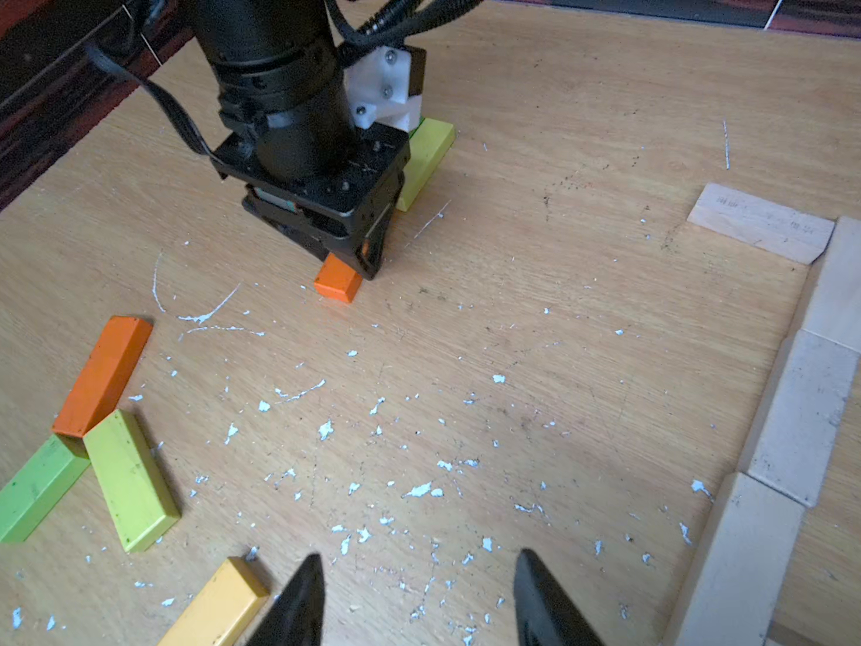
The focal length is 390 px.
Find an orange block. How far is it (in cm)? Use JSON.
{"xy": [100, 384], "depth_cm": 28.6}
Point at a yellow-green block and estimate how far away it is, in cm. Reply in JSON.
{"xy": [139, 499], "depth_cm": 24.3}
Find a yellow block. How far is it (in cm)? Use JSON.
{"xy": [201, 635], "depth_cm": 20.6}
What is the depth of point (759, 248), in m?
0.265
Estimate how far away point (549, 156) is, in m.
0.331
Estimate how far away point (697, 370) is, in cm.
23.7
